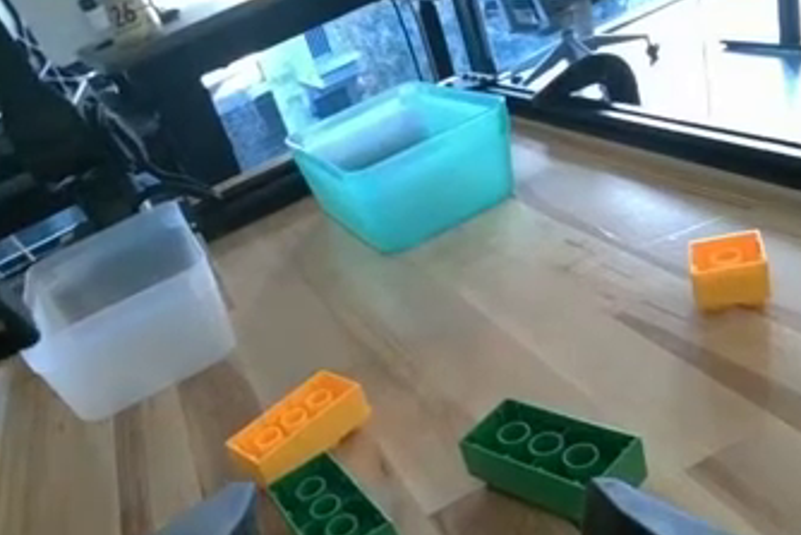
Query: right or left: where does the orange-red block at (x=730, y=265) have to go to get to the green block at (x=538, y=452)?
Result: Left.
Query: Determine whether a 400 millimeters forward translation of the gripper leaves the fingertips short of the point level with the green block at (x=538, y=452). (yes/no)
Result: No.
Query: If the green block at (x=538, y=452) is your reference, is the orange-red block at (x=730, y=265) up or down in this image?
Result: Up.
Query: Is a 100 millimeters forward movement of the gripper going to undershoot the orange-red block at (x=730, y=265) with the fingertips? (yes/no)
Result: Yes.
